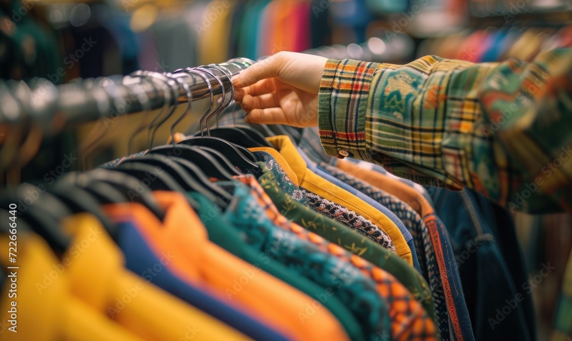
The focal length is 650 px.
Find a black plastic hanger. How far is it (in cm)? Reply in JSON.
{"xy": [215, 142], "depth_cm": 77.8}
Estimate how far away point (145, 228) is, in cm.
59.9
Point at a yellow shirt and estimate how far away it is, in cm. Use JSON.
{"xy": [333, 191], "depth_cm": 83.1}
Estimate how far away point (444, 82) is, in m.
0.745
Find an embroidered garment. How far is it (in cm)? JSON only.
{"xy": [325, 204], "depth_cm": 82.1}
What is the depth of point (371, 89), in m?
0.795
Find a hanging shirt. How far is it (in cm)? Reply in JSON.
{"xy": [349, 245], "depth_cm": 69.2}
